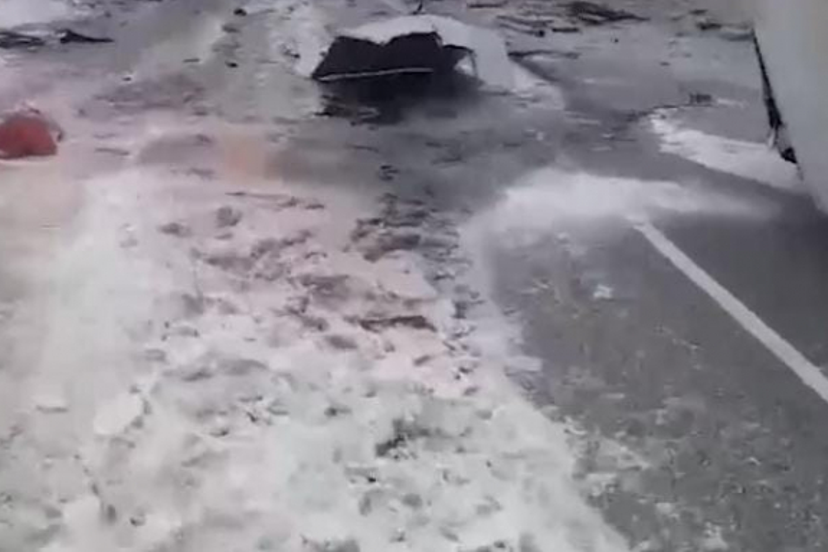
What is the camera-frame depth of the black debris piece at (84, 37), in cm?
860.2
